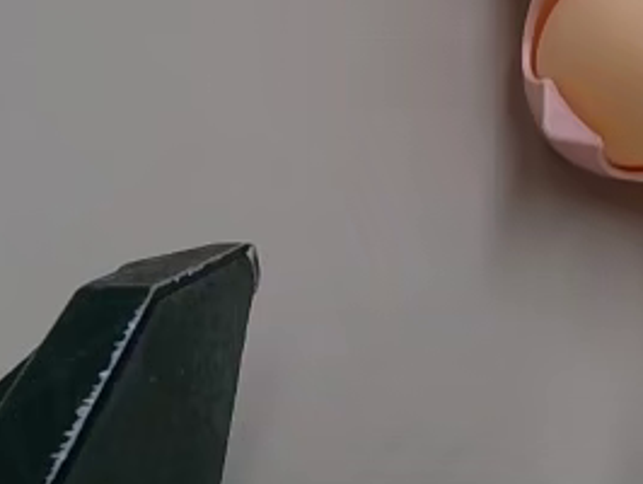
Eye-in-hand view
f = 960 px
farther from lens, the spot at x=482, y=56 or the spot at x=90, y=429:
the spot at x=482, y=56
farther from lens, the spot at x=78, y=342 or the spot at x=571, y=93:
the spot at x=571, y=93
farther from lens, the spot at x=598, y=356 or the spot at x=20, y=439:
the spot at x=598, y=356
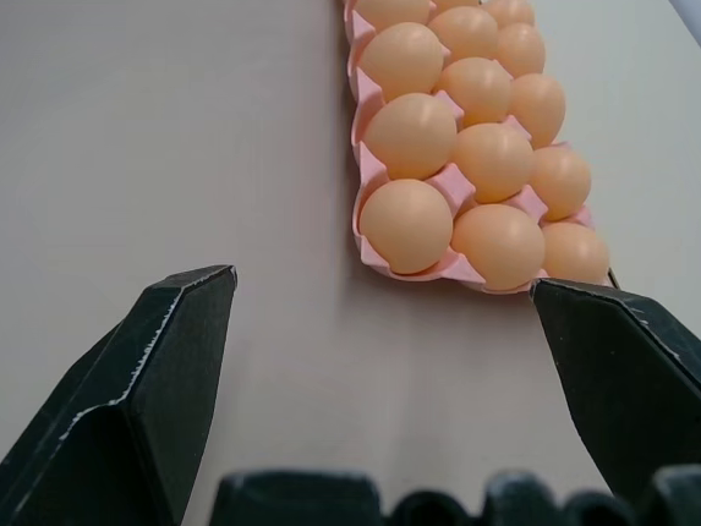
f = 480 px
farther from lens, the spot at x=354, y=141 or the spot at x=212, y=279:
the spot at x=354, y=141
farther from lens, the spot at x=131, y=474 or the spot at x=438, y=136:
the spot at x=438, y=136
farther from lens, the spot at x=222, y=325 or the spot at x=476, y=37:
the spot at x=476, y=37
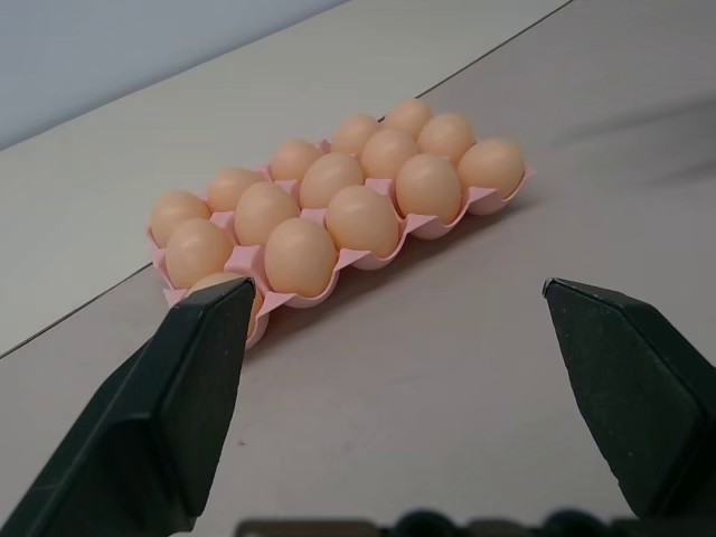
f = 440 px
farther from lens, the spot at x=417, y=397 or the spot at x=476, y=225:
the spot at x=476, y=225
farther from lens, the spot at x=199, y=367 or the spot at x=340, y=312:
the spot at x=340, y=312
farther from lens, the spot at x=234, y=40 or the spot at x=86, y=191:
the spot at x=234, y=40
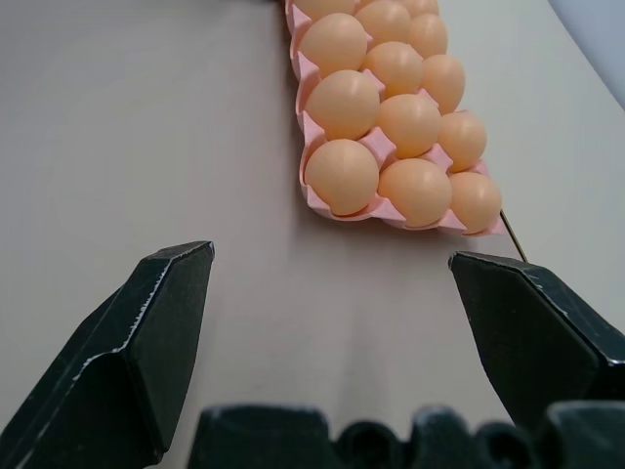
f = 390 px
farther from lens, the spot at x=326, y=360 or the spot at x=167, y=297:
the spot at x=326, y=360
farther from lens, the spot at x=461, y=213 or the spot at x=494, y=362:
the spot at x=461, y=213
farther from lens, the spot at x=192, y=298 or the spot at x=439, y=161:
the spot at x=439, y=161
